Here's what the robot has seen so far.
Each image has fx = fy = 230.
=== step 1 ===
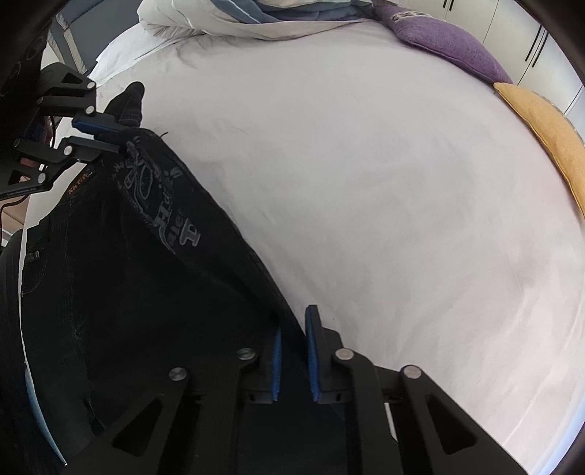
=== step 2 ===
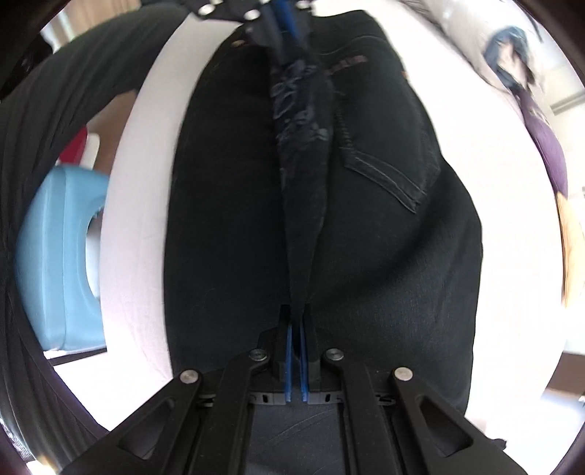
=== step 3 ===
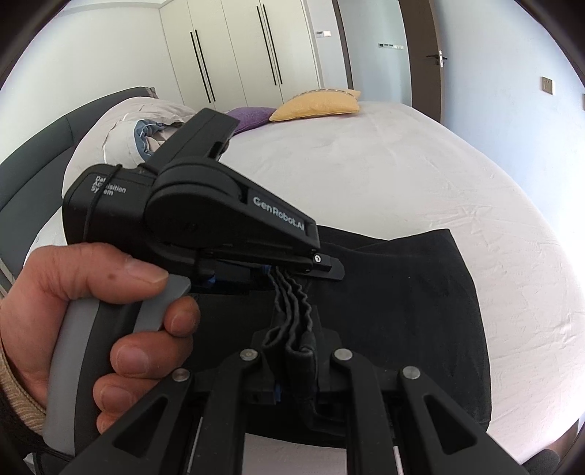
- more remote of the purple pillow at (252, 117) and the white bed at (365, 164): purple pillow
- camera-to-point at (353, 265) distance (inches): 9.3
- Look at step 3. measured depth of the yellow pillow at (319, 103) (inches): 36.4
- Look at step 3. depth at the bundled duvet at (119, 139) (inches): 19.9
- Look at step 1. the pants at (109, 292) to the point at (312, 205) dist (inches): 7.7
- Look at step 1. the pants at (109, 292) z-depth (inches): 5.8
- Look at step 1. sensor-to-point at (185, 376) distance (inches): 2.4
